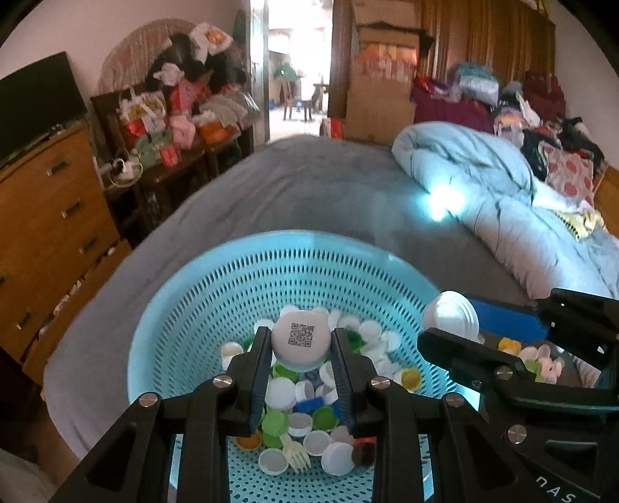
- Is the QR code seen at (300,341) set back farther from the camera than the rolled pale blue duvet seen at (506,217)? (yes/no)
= No.
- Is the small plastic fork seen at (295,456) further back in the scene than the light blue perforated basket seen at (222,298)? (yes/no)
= No.
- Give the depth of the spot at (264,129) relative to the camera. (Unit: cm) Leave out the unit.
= 259.2
